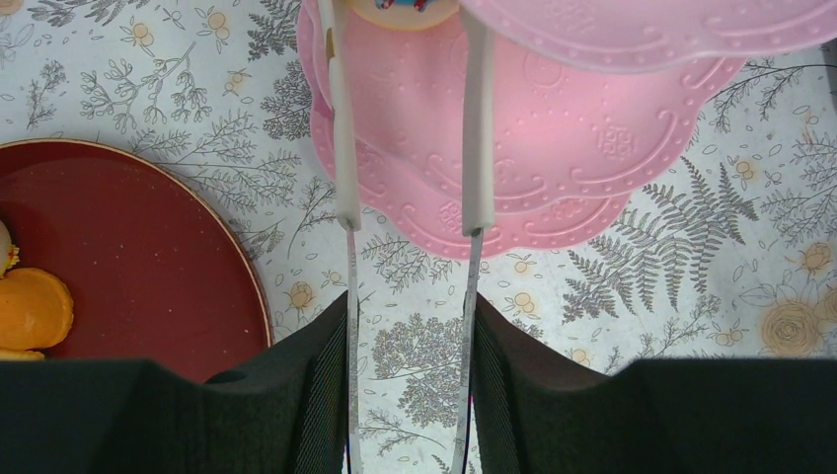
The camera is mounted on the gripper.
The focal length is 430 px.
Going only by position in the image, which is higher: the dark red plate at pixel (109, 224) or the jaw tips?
The dark red plate at pixel (109, 224)
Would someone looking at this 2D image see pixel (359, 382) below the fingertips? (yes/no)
Yes
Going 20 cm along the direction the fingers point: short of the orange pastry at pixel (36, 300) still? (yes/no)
No
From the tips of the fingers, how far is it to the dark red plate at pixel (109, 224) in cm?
28.9
